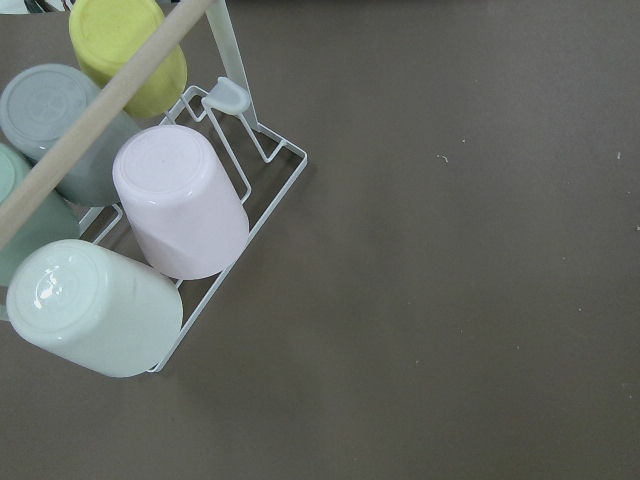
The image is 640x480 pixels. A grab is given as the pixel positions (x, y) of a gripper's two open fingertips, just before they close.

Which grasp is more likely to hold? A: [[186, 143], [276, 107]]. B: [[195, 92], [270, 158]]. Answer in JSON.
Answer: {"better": "B", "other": "blocked"}

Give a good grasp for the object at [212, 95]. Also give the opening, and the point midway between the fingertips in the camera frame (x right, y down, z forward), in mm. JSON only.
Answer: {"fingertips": [[177, 107], [291, 126]], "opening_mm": 73, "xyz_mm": [-54, -79, 293]}

